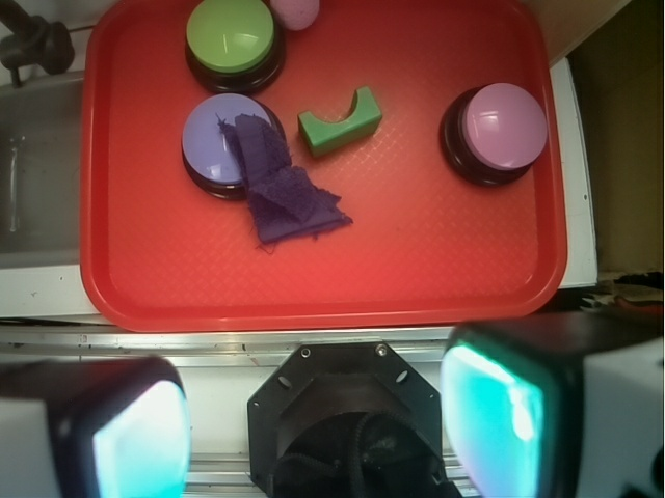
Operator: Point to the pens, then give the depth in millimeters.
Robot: I can't spot any pens.
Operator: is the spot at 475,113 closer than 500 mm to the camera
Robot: yes
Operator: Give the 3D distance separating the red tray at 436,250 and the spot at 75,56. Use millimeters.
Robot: Around 375 mm, point to point.
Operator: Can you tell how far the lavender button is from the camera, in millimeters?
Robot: Depth: 261 mm.
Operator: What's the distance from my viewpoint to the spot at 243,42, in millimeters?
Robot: Approximately 269 mm.
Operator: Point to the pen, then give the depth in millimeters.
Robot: This photo doesn't show any pen.
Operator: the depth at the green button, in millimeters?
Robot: It's 268 mm away.
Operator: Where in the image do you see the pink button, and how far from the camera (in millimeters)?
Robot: 499,129, 264 mm
